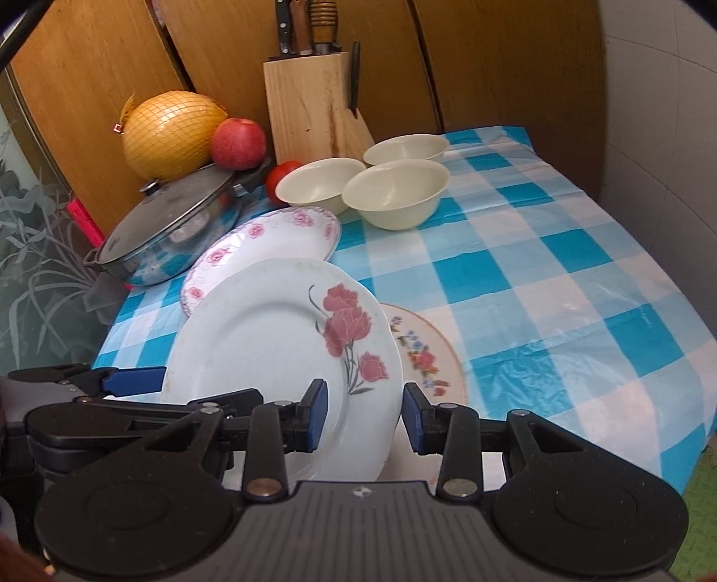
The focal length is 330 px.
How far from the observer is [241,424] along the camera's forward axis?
88 millimetres

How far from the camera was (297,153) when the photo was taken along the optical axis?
45.6 cm

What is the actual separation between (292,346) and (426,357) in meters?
0.09

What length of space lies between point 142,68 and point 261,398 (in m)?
0.61

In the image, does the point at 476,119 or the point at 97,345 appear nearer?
the point at 476,119

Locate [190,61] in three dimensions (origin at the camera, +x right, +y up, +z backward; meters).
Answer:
(-0.278, 0.406, -0.375)

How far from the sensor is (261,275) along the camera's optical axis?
200mm

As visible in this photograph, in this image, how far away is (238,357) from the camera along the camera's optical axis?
196mm

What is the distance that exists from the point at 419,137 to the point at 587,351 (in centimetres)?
37.8

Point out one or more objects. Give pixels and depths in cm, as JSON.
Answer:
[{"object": "pink-rimmed deep plate", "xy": [268, 241], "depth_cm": 38.7}, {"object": "blue checked cloth", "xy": [559, 278], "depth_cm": 24.6}, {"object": "wooden knife block", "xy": [309, 107], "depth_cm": 40.1}]

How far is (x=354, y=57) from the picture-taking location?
351 mm

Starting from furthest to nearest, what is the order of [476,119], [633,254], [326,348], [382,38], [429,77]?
[476,119] → [429,77] → [382,38] → [633,254] → [326,348]

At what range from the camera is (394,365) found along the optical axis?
148mm

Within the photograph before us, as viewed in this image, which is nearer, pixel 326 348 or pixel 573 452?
pixel 573 452

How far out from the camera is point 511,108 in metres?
0.48

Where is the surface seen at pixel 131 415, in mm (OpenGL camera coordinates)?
(-97, -44, -112)

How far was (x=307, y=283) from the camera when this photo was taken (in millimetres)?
189

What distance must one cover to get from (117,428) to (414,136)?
489 millimetres
